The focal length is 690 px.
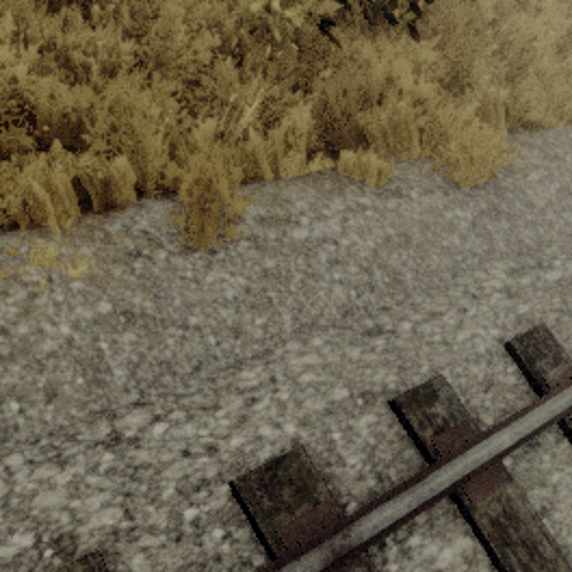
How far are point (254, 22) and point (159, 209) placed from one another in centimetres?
201

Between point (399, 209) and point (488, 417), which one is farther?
point (399, 209)

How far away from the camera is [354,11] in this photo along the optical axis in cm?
642

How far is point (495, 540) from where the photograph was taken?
3287mm

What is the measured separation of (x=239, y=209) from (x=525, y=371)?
1.97 m

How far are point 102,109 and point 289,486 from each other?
2700mm

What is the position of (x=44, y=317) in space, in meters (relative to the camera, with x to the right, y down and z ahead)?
(-1.10, 0.17, 3.28)

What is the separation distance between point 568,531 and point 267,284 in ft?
7.09

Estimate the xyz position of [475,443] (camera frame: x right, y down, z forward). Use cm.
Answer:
(102, 85, 357)

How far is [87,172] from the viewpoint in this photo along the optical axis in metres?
4.20

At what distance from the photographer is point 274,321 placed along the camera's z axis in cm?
379

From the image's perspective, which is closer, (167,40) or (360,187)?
(360,187)

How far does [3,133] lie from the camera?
4113 millimetres

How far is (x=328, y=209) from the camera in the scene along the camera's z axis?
452 centimetres

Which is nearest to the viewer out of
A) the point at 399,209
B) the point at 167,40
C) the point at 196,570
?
the point at 196,570

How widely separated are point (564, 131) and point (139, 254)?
177 inches

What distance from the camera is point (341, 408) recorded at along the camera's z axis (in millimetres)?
3447

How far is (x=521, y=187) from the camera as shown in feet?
18.1

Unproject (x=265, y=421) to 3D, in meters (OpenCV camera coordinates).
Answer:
(-0.09, 0.66, 3.25)

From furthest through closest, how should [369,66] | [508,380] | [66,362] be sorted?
[369,66], [508,380], [66,362]

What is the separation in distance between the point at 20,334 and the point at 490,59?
5366 millimetres

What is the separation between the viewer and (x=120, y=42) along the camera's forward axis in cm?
485

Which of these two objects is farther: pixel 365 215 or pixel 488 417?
pixel 365 215
